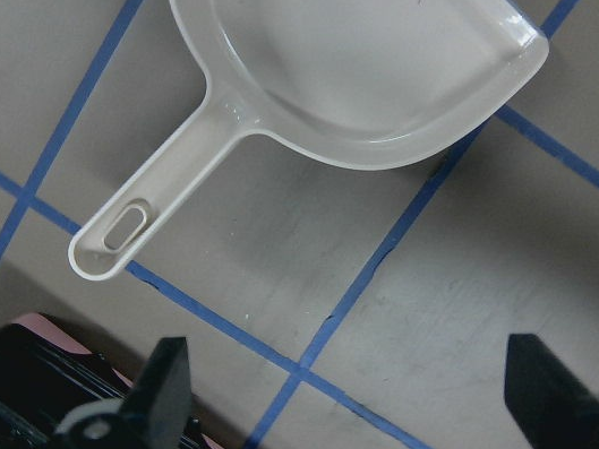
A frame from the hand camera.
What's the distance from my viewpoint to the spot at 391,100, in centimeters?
35.5 cm
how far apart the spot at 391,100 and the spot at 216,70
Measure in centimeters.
11.8 cm
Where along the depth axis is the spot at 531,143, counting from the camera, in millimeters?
357 mm
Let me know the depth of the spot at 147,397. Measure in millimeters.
111 mm
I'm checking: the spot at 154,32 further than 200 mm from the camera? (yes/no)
yes
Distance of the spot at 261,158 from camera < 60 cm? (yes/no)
yes
